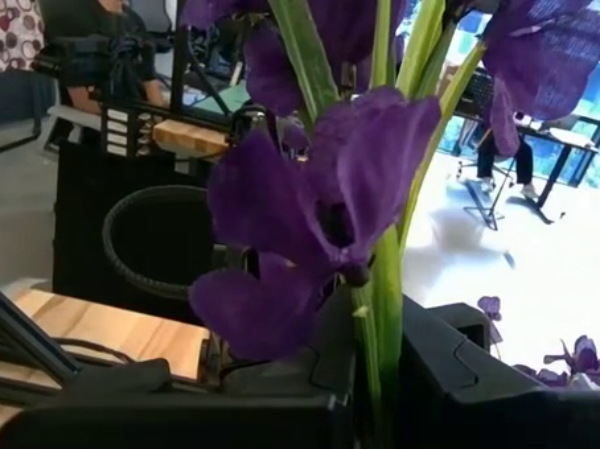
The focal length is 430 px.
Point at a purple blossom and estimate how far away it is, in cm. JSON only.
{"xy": [311, 210], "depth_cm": 7.1}
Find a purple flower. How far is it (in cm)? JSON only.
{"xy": [549, 34], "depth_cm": 9.1}
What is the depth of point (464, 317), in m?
0.20
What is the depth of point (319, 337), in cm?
7.5
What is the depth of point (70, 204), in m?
1.52
